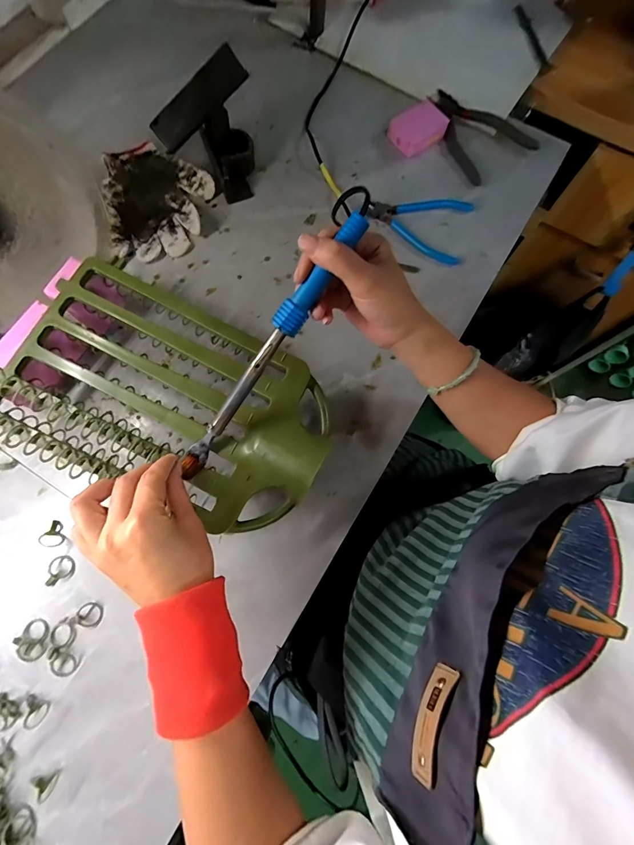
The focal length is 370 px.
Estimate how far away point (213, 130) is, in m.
0.468
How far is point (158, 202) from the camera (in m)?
0.513
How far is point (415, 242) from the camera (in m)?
0.501
